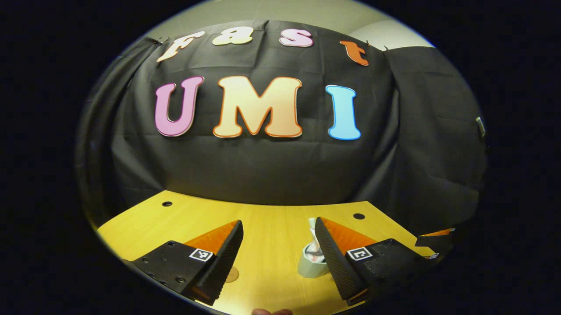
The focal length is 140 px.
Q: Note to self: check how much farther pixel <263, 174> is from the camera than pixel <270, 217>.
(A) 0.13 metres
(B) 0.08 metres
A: B
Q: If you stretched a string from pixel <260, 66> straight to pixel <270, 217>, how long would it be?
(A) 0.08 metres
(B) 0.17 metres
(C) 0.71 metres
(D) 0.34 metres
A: C
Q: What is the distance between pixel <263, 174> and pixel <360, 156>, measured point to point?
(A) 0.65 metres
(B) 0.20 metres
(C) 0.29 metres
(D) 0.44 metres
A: D
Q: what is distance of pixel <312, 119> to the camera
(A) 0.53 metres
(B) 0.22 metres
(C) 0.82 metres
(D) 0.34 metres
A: A
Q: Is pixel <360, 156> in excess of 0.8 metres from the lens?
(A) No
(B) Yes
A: A
